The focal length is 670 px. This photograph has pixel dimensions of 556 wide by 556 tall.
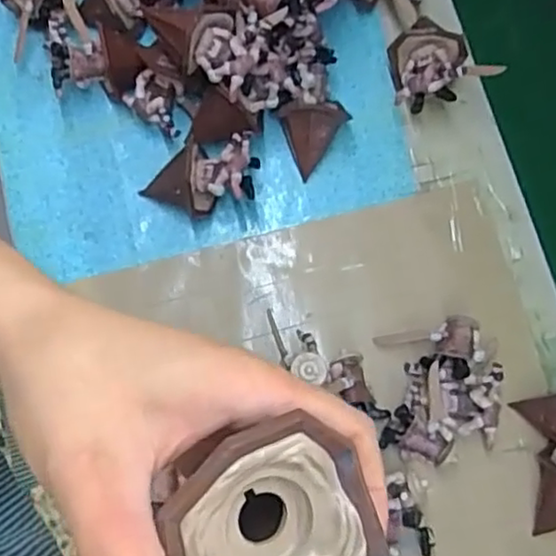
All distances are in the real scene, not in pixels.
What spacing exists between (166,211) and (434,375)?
26.6 centimetres

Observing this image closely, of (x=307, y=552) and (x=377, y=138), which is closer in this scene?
(x=307, y=552)

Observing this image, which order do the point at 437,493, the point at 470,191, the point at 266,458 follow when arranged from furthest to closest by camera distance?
the point at 470,191 > the point at 437,493 > the point at 266,458

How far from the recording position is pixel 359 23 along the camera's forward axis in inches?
25.02

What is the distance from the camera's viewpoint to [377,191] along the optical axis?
23.38 inches

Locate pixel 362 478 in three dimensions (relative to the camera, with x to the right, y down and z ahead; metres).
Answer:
(0.026, 0.061, 0.208)

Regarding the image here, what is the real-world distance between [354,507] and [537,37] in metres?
0.578

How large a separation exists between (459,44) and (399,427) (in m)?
0.331

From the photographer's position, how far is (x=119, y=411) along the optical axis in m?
0.190

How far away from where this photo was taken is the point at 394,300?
56.8 centimetres

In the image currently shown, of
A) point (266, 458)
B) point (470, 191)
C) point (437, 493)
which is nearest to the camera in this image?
point (266, 458)

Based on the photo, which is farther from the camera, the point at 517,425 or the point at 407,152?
the point at 407,152

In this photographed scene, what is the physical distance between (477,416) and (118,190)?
35.9cm

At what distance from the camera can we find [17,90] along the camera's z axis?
627mm

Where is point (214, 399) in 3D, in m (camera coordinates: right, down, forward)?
(-0.019, 0.035, 0.197)

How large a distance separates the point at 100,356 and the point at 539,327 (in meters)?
0.458

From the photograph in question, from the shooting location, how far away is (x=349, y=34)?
0.636m

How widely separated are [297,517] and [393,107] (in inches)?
18.58

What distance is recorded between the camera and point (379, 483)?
21.1cm

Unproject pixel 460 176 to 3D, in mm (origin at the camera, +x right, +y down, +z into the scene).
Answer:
(162, -90, 595)

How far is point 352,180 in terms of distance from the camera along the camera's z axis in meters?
0.597

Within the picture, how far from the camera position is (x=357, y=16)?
2.082 feet

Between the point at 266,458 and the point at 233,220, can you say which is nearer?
the point at 266,458
